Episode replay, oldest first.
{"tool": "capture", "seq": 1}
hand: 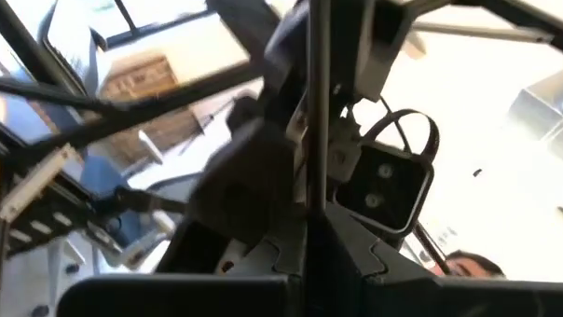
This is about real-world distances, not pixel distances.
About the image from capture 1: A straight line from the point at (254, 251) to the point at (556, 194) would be 2586mm long.
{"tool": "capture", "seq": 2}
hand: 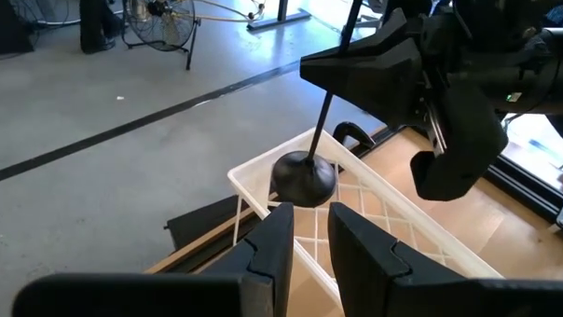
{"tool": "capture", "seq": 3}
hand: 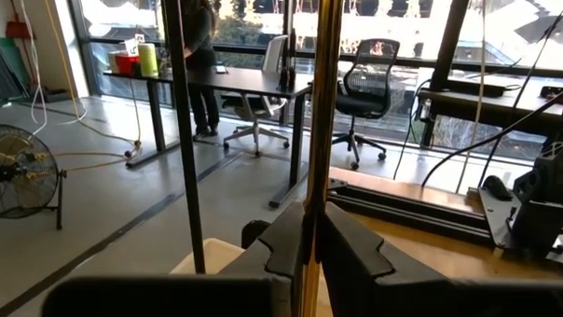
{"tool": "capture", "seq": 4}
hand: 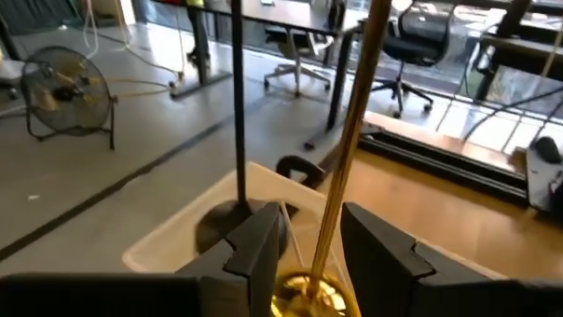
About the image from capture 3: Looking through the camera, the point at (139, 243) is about 1688mm away.
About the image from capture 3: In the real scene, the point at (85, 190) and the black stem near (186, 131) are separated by 2476mm, point to point.
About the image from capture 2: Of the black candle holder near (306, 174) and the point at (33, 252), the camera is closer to the black candle holder near (306, 174).
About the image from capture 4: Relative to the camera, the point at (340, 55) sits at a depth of 2026mm.
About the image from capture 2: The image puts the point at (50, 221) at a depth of 1239mm.
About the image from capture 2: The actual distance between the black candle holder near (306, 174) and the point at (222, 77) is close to 1971mm.
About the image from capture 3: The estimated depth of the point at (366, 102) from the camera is 2789mm.
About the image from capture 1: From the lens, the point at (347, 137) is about 170mm away.
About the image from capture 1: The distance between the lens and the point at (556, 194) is 1931mm.
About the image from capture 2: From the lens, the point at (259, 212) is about 285mm away.
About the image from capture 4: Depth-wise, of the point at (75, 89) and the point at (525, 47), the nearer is the point at (525, 47).
